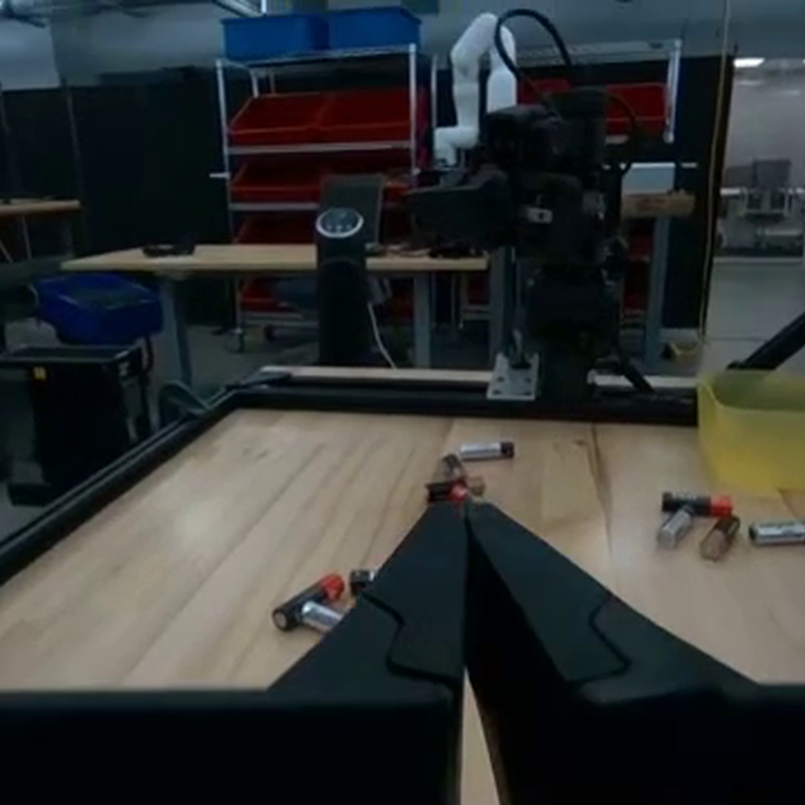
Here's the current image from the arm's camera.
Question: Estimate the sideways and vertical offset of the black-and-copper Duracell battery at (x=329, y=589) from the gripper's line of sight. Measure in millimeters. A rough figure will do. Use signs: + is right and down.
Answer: [-51, 197]

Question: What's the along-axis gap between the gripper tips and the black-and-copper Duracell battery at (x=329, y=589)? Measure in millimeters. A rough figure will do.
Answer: 279

